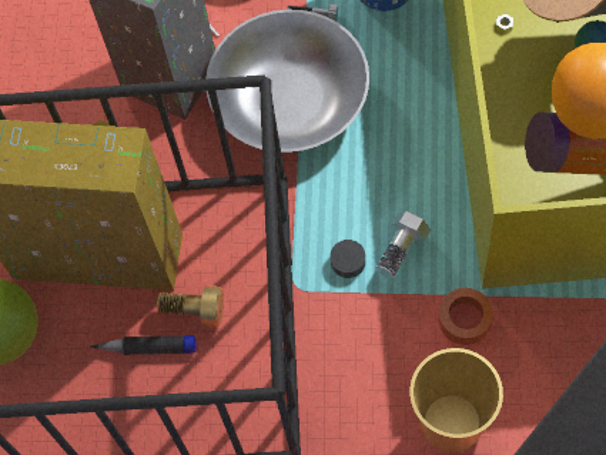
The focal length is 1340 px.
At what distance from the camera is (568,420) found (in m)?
0.761

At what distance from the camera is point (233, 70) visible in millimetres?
1351

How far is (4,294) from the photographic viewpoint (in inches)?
47.73

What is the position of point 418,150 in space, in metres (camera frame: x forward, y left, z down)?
(1.321, -0.114, -0.076)

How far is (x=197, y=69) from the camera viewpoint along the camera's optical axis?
1.324 metres

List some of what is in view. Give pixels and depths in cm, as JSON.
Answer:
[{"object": "bolt", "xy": [196, 305], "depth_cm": 124.0}, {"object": "box", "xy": [151, 13], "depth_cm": 117.4}, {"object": "bottle", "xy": [599, 153], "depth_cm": 119.5}]

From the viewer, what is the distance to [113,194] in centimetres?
108.5

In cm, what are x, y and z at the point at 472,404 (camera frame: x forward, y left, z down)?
(120.9, -15.2, 15.9)

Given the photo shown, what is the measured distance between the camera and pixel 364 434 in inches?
47.65

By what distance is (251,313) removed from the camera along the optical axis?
4.146 feet

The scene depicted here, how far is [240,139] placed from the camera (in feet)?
4.242
